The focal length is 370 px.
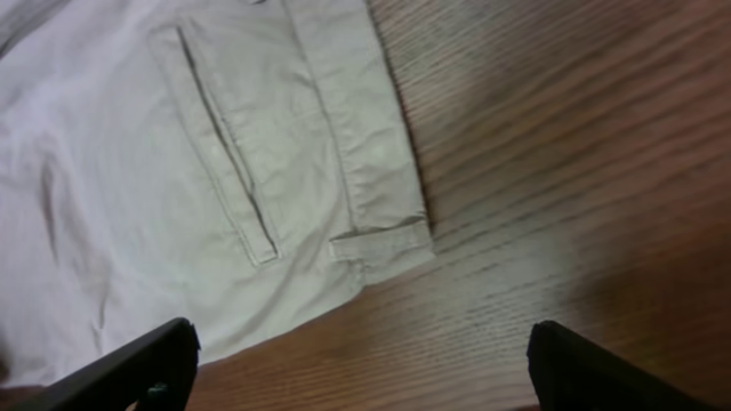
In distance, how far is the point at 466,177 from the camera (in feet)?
0.638

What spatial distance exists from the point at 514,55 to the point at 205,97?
171mm

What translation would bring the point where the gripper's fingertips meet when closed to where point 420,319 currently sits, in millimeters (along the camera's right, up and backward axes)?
(36, -36, -132)

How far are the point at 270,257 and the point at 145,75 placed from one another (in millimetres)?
134

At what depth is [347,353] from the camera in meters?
0.249

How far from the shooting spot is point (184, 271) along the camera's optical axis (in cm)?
25.7

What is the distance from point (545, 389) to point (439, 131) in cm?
13.2

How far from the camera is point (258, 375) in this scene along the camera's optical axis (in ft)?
0.903

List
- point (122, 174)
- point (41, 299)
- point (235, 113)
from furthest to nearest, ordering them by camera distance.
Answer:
point (41, 299) > point (122, 174) > point (235, 113)

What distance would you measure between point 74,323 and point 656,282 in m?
0.416

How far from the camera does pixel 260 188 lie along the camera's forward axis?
227 millimetres

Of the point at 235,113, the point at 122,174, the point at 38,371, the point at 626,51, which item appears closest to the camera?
the point at 626,51

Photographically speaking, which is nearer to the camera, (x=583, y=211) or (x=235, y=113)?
(x=583, y=211)

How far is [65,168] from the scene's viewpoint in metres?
0.262

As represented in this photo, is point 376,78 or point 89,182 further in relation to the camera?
point 89,182

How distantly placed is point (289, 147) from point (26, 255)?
0.256 metres

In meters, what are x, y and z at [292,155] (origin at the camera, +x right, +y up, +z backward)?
(-0.040, 0.028, -0.215)

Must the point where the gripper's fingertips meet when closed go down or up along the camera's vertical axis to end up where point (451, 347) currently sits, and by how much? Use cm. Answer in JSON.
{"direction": "down", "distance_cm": 5.4}

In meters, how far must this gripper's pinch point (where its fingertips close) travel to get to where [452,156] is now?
0.124

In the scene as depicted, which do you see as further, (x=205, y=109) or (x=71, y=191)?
(x=71, y=191)

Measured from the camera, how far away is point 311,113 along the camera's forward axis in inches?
8.08

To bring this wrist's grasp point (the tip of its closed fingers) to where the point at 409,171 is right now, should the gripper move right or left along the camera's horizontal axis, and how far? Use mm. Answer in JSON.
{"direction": "right", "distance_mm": 24}

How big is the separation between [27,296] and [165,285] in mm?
152

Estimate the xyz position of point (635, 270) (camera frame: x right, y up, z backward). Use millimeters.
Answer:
(140, -34, -187)

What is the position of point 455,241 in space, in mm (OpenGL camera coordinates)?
(52, -21, -207)

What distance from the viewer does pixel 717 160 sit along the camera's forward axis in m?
0.165

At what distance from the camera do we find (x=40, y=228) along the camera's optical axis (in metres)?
0.284
